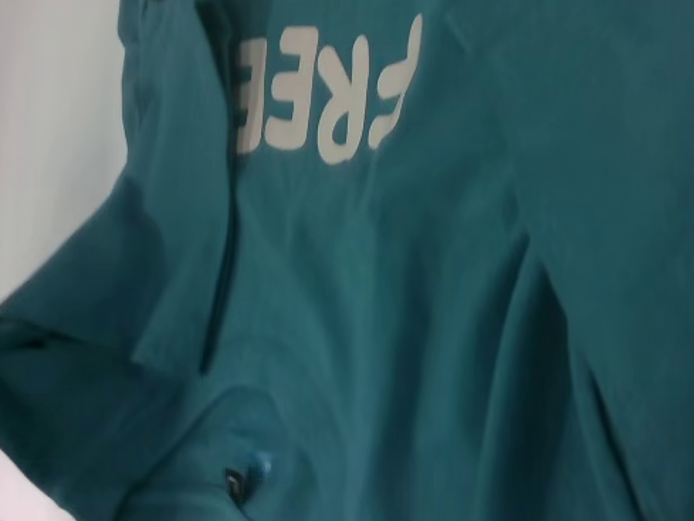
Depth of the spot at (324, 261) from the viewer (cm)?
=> Maybe 35.2 cm.
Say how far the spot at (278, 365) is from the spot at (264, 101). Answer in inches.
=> About 4.8 in, straight-line.
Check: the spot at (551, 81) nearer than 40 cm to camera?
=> yes
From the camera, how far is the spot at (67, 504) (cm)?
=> 42.7 cm from the camera.
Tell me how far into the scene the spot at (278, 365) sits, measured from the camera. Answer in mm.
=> Its depth is about 379 mm.
